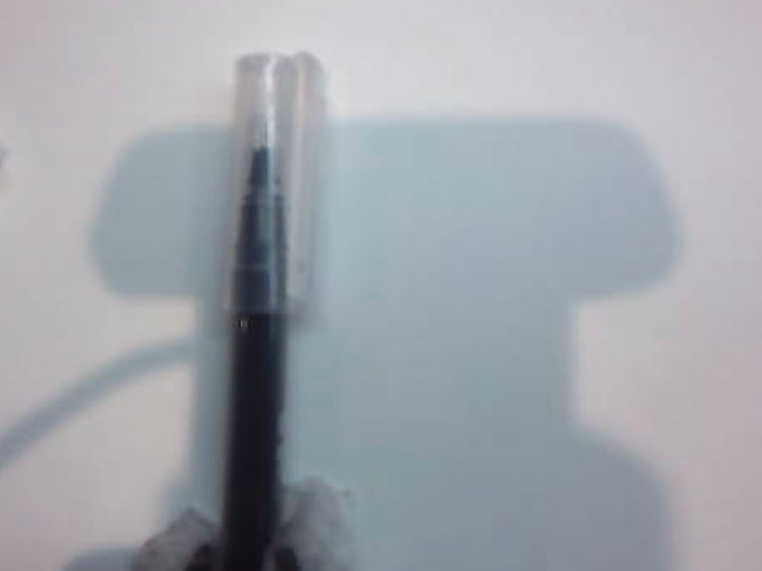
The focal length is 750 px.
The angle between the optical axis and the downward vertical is 5°.
